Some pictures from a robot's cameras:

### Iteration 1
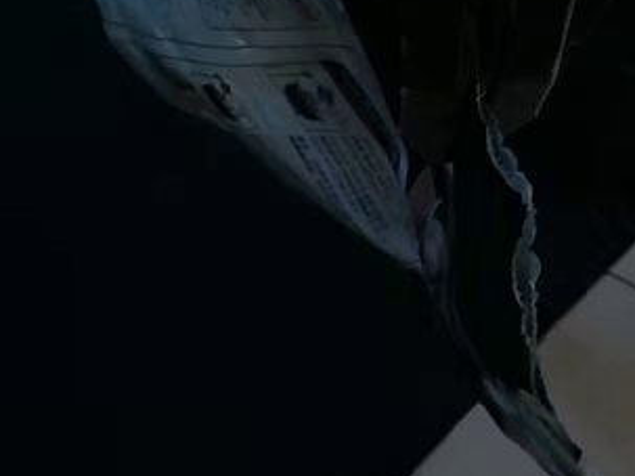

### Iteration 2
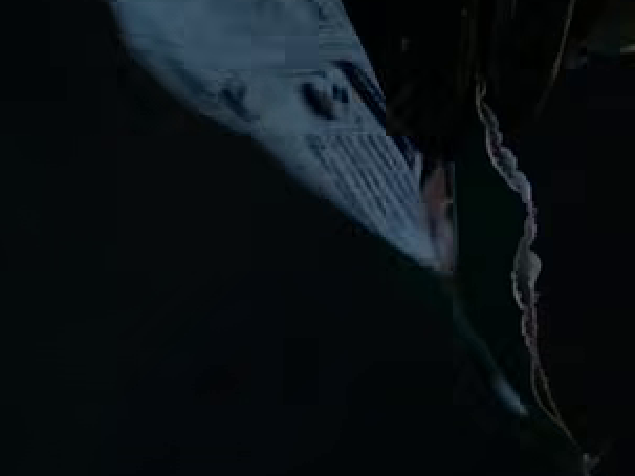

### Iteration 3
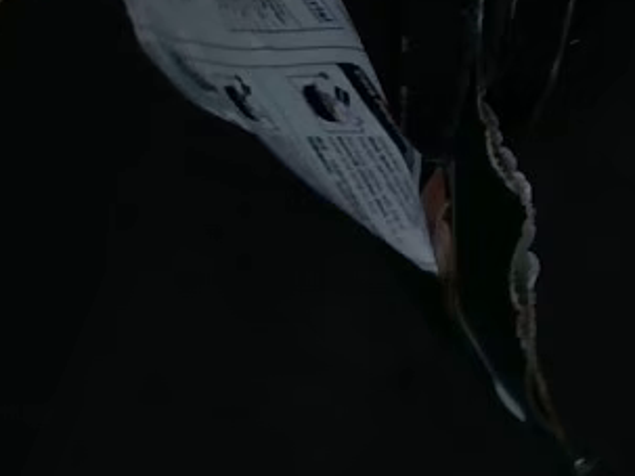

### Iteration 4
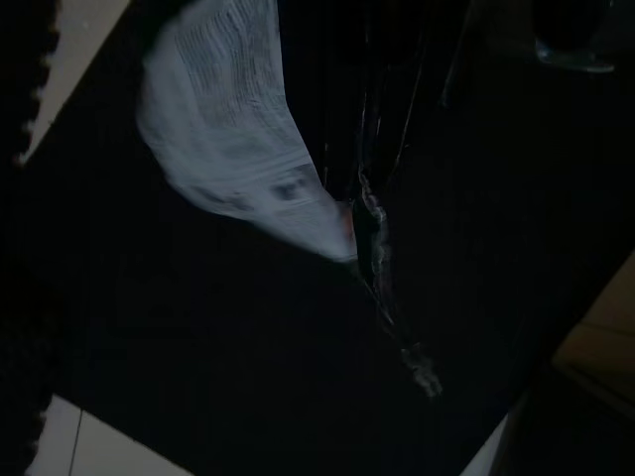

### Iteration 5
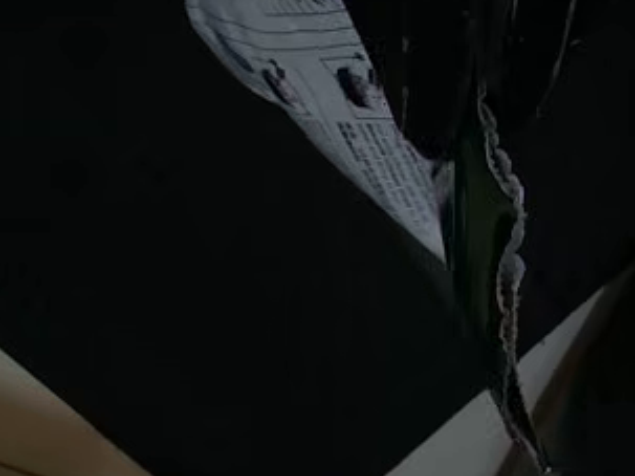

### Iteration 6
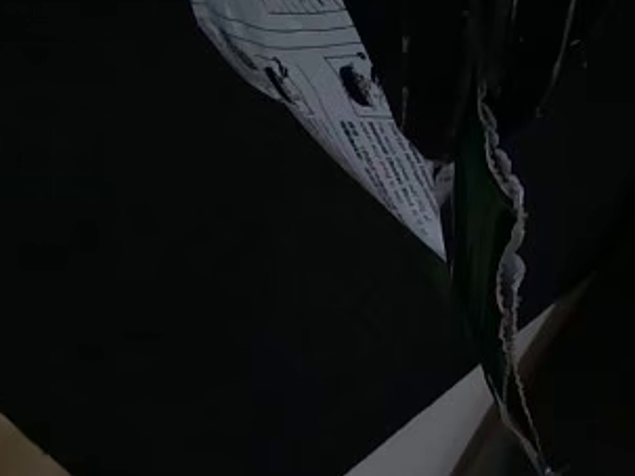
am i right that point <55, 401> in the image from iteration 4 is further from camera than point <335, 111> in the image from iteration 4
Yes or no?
Yes
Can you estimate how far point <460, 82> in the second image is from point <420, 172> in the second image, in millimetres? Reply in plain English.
About 13 millimeters, straight-line.
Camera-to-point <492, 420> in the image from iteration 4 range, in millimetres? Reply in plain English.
About 793 millimeters from the camera.
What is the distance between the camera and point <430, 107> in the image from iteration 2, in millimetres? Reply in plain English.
About 86 millimeters.
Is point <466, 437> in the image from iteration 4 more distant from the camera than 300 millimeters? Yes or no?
Yes
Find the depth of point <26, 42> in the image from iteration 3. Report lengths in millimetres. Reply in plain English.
572 millimeters or so.
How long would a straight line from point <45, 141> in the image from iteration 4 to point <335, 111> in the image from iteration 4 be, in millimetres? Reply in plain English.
659 millimeters
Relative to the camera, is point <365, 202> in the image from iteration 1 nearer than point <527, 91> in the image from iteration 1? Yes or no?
No
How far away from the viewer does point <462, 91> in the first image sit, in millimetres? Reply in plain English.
Roughly 81 millimeters.
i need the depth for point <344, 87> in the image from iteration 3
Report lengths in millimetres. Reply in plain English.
That's 142 millimeters.
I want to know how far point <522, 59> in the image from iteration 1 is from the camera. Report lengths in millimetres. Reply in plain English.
78 millimeters, roughly.
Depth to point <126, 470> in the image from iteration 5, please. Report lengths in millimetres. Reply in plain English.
788 millimeters.
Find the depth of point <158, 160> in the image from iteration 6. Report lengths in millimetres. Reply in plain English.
675 millimeters, roughly.
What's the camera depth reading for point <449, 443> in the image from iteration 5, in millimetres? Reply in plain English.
813 millimeters, roughly.
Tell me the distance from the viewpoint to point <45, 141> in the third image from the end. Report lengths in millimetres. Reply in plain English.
577 millimeters, roughly.
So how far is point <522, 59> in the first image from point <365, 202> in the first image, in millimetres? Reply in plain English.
Around 71 millimeters, point to point.
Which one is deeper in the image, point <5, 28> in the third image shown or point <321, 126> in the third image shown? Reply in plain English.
Point <5, 28> in the third image shown is further.
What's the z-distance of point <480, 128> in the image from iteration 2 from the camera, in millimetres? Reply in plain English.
87 millimeters.
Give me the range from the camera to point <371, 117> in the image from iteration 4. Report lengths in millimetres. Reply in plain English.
It's 75 millimeters away.
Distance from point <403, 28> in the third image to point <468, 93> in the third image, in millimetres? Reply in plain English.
It's about 10 millimeters.
